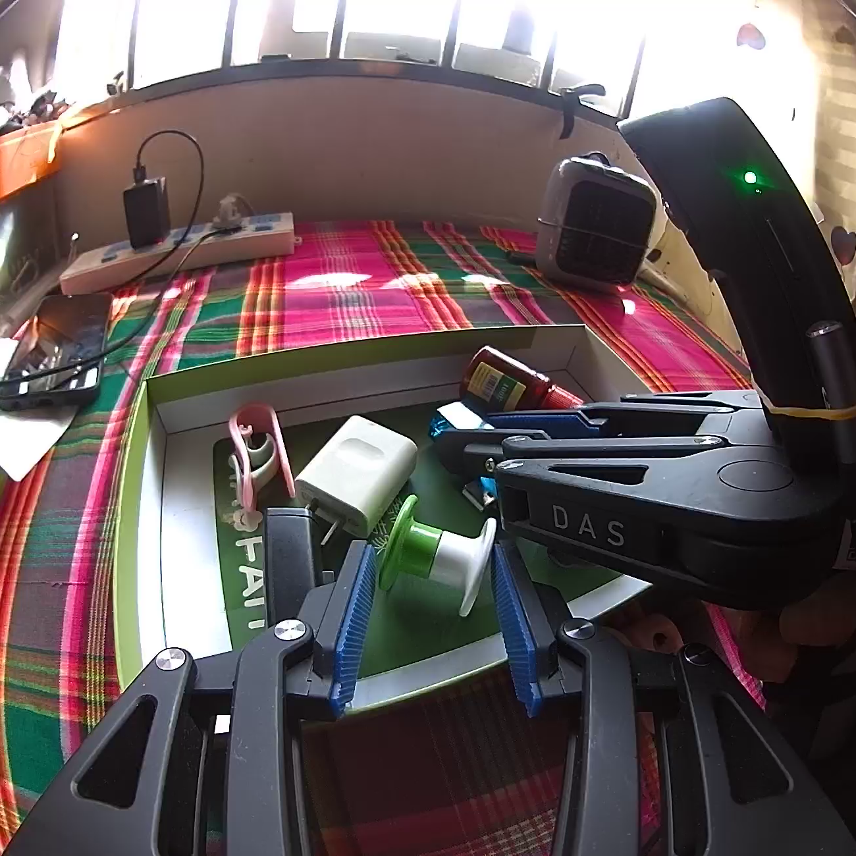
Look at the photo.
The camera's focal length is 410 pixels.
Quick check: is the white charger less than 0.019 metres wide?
no
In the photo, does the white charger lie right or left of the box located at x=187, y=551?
right
